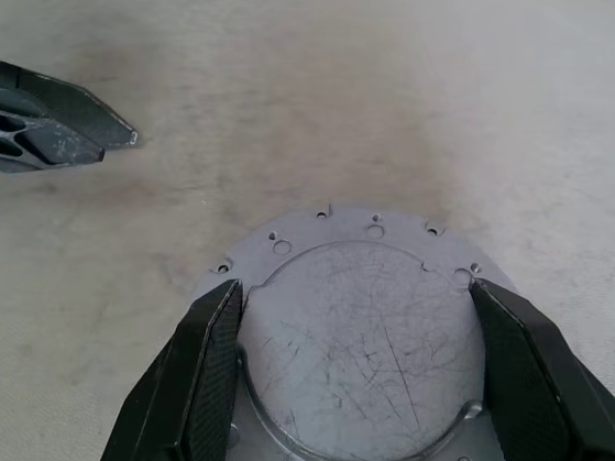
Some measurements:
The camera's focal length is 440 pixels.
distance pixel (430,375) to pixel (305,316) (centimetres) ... 3
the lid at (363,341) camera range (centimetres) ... 10
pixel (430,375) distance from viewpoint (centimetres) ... 9
